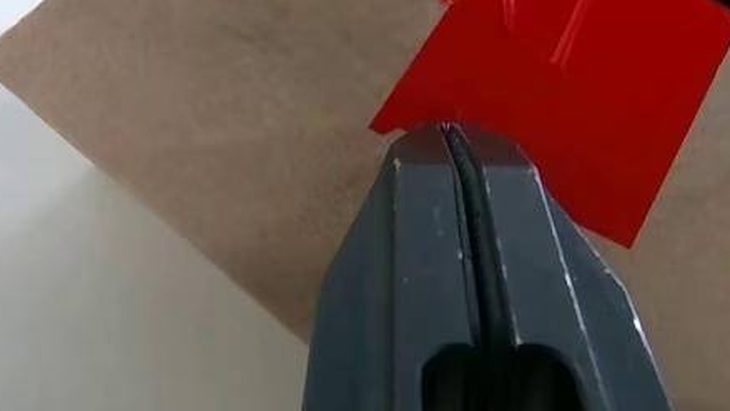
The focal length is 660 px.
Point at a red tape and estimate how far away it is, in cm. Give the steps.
Pixel: (557, 54)
Opposite edges: (444, 2), (691, 126)
Size in pixels = √((691 − 444)² + (126 − 2)²) = 276 px
Physical size ≈ 4.7 cm
Distance = focal length × physical size / size in pixels = 660 × 4.7 / 276 = 11.2 cm
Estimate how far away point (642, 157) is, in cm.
10.8
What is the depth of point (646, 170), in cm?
10.7
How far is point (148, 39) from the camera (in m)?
0.102
